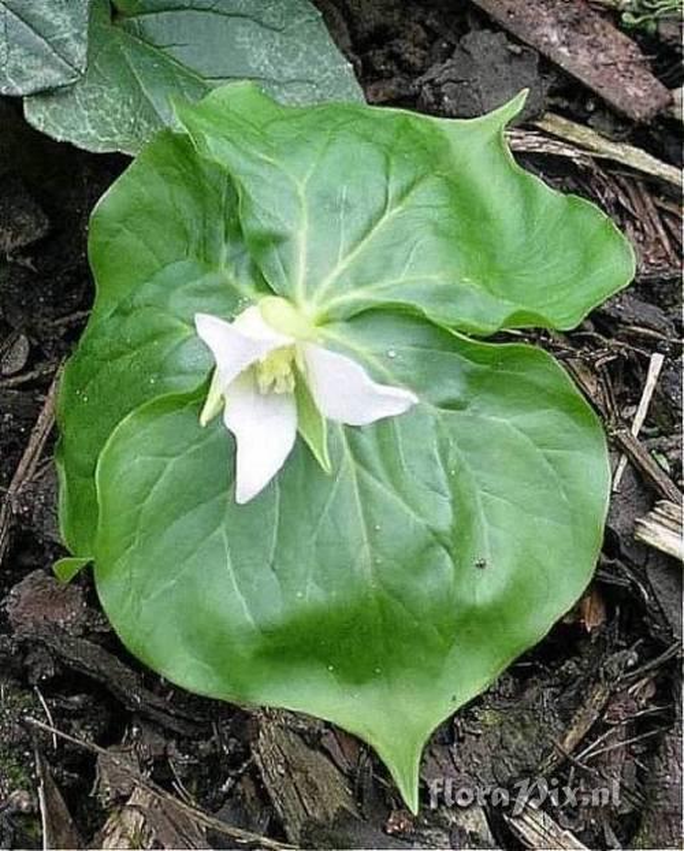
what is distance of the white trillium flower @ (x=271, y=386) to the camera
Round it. 45 cm
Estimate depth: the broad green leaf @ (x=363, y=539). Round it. 47 cm
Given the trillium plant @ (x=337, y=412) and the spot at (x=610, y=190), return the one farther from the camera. the spot at (x=610, y=190)
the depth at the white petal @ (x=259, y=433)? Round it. 45 cm
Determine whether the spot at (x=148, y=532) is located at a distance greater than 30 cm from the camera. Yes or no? yes
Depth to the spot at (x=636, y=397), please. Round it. 58 cm
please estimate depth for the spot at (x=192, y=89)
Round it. 55 cm
